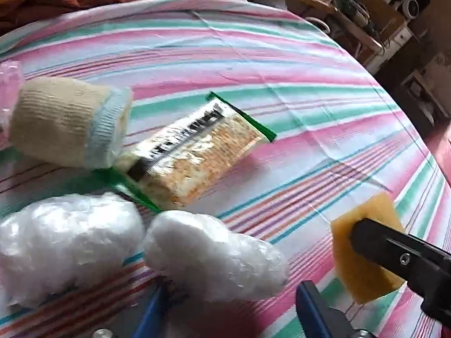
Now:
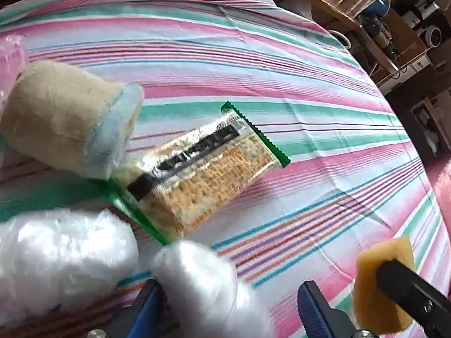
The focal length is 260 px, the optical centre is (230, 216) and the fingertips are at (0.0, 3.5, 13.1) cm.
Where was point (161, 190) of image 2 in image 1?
[156, 169]
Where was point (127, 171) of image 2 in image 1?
[126, 158]
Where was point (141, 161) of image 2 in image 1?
[137, 148]
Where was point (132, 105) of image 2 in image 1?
[123, 103]
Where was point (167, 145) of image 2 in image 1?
[159, 133]
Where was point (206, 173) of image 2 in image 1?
[196, 152]
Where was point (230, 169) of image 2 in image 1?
[218, 147]
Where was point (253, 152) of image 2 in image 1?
[238, 131]
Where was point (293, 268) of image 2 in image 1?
[295, 233]
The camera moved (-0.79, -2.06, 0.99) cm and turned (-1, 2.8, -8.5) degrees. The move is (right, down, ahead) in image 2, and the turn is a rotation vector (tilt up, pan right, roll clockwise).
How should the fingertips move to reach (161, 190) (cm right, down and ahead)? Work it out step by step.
Same point in image 1: (156, 169)
Lens distortion: small
With the camera's turn undone = (156, 169) rotated by (1, -2.8, 8.5) degrees = (150, 152)
Disparity in y = 152 - 190 = -38 px
Pixels from centre = 152 - 216 = -64 px
Depth = (focal length * move down - pixels from centre * move ahead) / disparity = (260 * (-2.06) - (-64) * 0.99) / (-38) = (-535.6 - (-63.36)) / (-38) = -472.24 / (-38) = 12.4 cm
Right of the camera = (x - centre x) * depth / focal length = (161 - 230) * 12.4 / 260 = -3.3 cm
Down from the camera = (y - centre y) * depth / focal length = (190 - 216) * 12.4 / 260 = -1.2 cm
Offset = (right, down, depth) - fingertips = (-3.3, -1.2, 12.4) - (0.0, 3.5, 13.1) = (-3.3, -4.7, -0.7) cm
If I closed now, would that point be between the fingertips? no
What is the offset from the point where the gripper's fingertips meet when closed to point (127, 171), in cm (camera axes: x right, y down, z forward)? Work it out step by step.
Same point in image 1: (126, 158)
Lens distortion: too large to triangulate
Estimated depth ≈ 12.0 cm
Right of the camera ≈ -5.1 cm
Down from the camera ≈ -2.2 cm
Offset = (right, down, depth) - fingertips = (-5.1, -2.2, 12.0) - (0.0, 3.5, 13.1) = (-5.1, -5.7, -1.1) cm
If I closed now, would that point be between the fingertips? no
